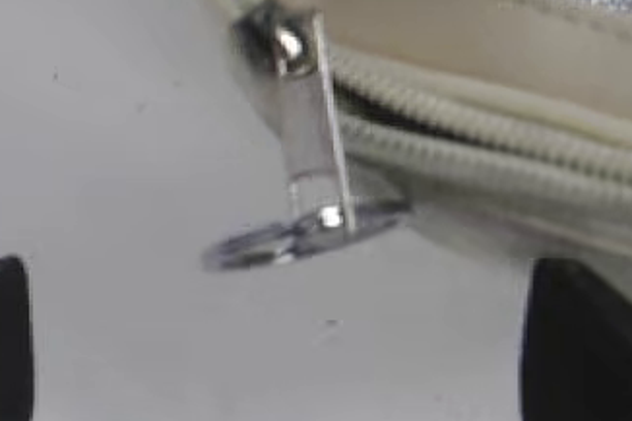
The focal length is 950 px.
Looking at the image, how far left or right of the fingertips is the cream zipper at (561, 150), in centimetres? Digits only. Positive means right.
+3.4
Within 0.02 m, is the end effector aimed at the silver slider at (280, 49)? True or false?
False
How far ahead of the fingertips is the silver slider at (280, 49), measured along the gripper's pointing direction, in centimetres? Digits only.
1.6
